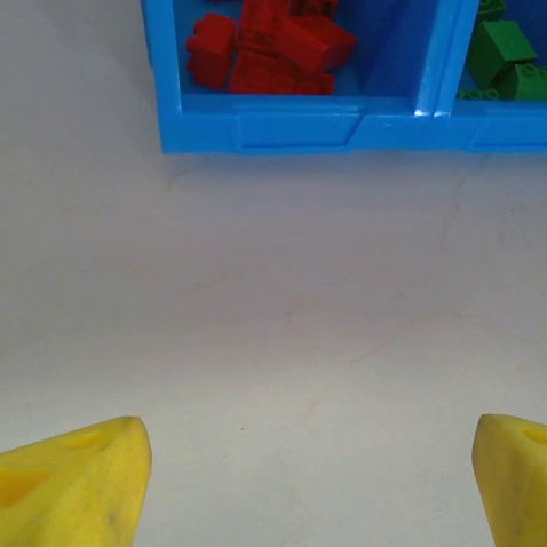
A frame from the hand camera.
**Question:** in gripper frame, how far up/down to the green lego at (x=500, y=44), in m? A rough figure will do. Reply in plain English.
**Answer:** The up/down move of the end effector in its own frame that lines it up with the green lego at (x=500, y=44) is 0.08 metres up.

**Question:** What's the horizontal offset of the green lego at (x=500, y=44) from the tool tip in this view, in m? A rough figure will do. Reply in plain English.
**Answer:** Seen from the wrist camera, the green lego at (x=500, y=44) is offset from the fingertips by 0.14 metres right.

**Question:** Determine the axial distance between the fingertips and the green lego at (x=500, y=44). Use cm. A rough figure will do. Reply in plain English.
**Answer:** Depth-wise, along the approach, the green lego at (x=500, y=44) lies in front of the fingers by 30 centimetres.

